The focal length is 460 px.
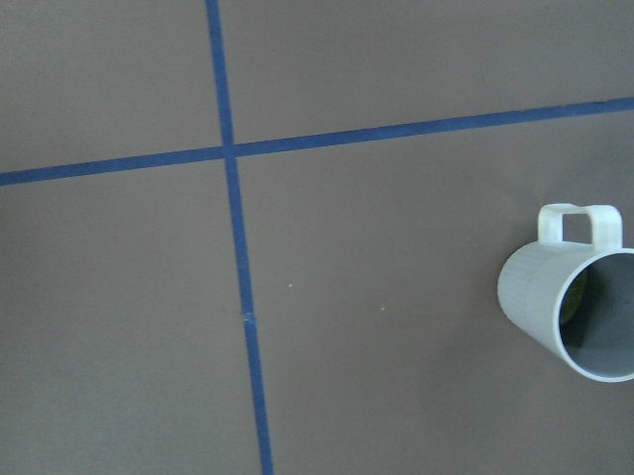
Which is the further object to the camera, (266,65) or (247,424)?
(247,424)

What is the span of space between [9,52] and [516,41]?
15.60 inches

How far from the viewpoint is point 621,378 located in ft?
0.963

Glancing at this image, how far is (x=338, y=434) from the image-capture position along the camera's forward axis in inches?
15.28

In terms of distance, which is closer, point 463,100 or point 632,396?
point 463,100

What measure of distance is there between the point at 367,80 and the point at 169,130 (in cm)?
16.0

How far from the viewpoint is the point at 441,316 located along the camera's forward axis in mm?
380

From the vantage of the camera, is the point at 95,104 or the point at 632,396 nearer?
the point at 95,104

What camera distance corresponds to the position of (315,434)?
1.273 feet

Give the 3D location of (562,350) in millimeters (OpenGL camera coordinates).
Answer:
(151, -69, -285)

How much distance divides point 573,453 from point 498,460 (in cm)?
6.4

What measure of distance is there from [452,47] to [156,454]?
0.411 meters

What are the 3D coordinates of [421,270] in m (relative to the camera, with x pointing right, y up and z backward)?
(0.085, -0.025, -0.376)

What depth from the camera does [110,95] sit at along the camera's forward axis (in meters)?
0.361

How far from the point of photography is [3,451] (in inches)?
15.17

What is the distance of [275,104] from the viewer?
363mm

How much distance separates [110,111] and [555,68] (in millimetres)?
352

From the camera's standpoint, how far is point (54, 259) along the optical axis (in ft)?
1.219

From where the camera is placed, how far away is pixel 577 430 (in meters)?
0.390

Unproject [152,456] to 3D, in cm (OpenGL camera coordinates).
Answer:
(-13.9, -18.3, -38.7)

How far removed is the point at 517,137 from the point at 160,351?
1.106 feet
